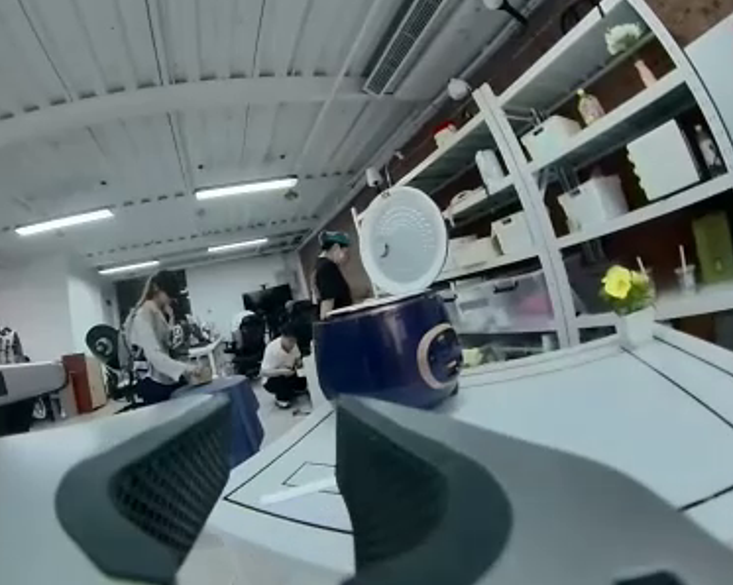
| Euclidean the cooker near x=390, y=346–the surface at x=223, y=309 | 522 centimetres. |
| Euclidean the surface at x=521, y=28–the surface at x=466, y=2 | 53 centimetres. |
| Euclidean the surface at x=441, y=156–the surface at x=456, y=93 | 44 centimetres. |
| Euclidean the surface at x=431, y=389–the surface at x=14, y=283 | 603 centimetres. |
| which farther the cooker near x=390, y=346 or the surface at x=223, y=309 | The surface at x=223, y=309. |
